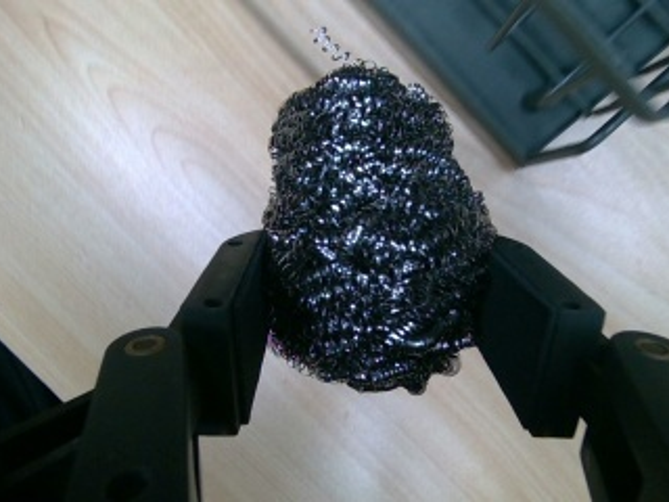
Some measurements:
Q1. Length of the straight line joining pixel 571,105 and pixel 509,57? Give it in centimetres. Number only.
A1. 3.3

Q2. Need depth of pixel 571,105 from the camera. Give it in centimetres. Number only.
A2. 18.7

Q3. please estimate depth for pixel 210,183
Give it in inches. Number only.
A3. 8.7

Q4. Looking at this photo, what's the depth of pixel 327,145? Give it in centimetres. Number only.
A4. 8.2

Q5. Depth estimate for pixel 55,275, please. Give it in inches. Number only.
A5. 9.1

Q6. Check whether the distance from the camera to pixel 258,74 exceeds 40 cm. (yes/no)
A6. No.

